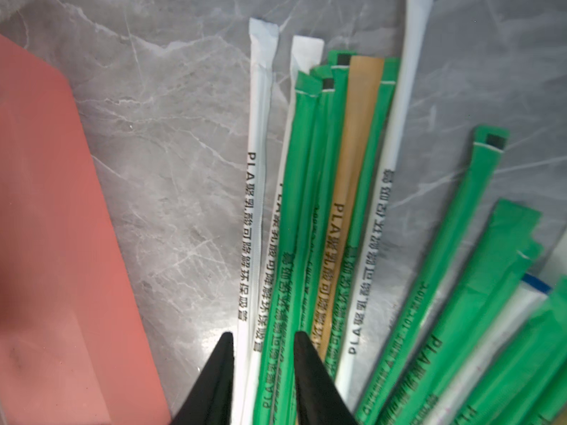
Looking down the gripper's axis, the fingertips are behind the green straw at (490, 137) by 4.6cm.
With the gripper as reference, the green straw at (490, 137) sits to the right.
The left/right gap between the gripper fingers and the white straw at (262, 30) measures 0.2cm left.
In my own camera frame, to point at the white straw at (262, 30) I have to go up.
In the wrist camera image, the vertical offset of the green straw at (490, 137) from the gripper's pointing line is 6.7cm up.
